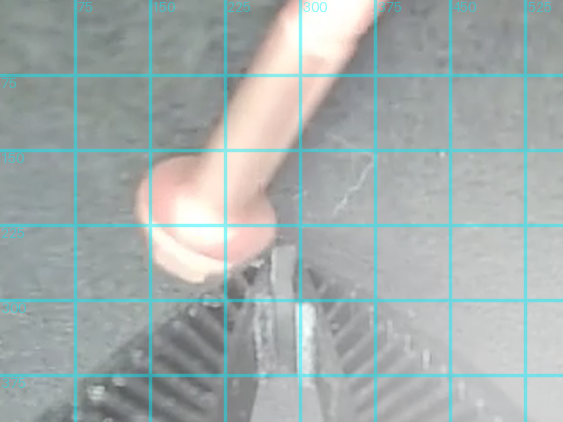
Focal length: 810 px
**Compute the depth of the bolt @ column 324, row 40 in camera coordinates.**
0.10 m

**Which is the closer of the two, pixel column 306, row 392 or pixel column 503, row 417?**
pixel column 503, row 417

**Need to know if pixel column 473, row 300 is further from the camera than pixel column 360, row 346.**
yes

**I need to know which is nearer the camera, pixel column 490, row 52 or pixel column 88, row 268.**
pixel column 490, row 52

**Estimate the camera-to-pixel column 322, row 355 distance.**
0.12 m

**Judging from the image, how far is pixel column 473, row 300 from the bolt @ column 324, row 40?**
0.07 m

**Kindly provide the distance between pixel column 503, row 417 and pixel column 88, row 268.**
0.09 m

